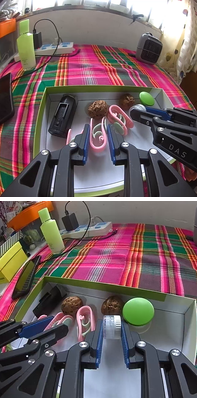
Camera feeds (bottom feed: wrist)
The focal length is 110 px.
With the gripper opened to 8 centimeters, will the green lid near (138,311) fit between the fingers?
yes
